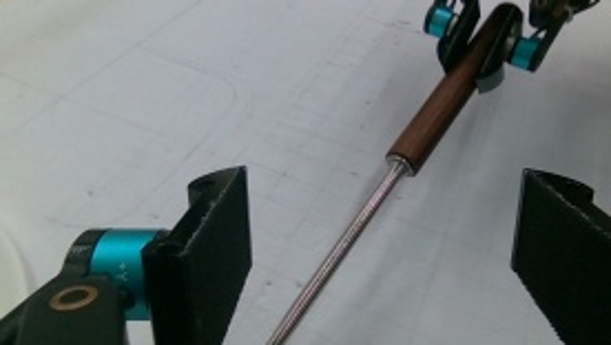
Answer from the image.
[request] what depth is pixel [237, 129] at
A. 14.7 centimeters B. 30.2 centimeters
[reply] B
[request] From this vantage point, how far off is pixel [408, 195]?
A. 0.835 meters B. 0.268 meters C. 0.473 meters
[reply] B
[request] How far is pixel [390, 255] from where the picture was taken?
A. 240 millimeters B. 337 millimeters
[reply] A
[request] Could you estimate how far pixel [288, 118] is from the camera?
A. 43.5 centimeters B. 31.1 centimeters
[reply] B
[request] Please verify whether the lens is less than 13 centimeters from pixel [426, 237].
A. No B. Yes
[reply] A
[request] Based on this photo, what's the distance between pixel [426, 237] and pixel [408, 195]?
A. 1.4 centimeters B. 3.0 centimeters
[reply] B
